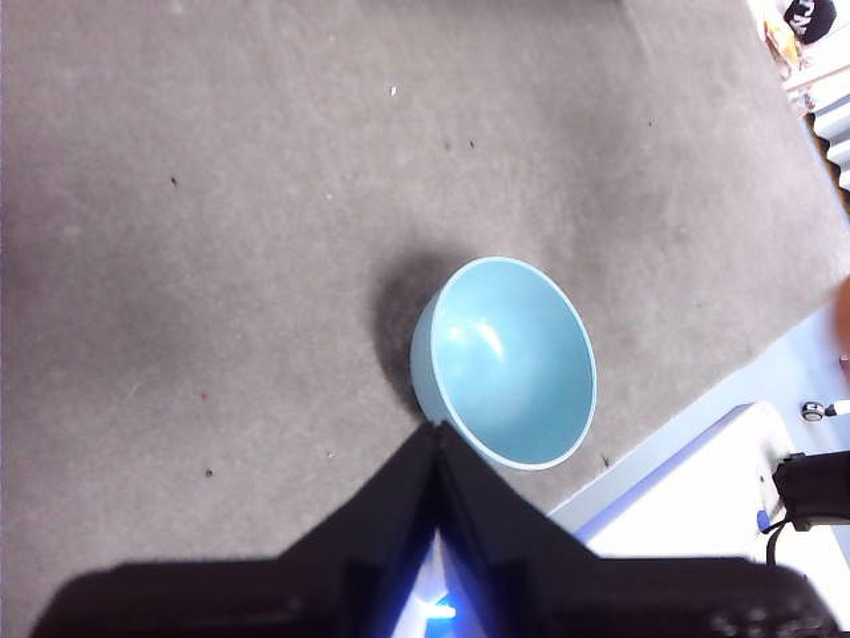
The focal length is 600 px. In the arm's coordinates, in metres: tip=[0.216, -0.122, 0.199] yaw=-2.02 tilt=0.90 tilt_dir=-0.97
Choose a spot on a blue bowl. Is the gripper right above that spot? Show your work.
Blue bowl: pixel (511, 360)
Spot straight below the gripper: (211, 523)
Offset right in the image ≈ 0.171 m
Offset up in the image ≈ 0.102 m
Image right, in the arm's axes = (cos(yaw), sin(yaw)) = (cos(-2.02), sin(-2.02)) = (-0.434, -0.901)
Image up, in the arm's axes = (-sin(yaw), cos(yaw)) = (0.901, -0.434)
Move = offset right · image right + offset up · image up = 0.171 · (-0.434, -0.901) + 0.102 · (0.901, -0.434) = (0.018, -0.198) m
New position = tip + move = (0.216, -0.122) + (0.018, -0.198) = (0.234, -0.320) m
Length of the move = √(0.018² + (-0.198)²) = 0.199 m
Lined up (within 0.02 m)? 0.199 ≥ 0.02, so no
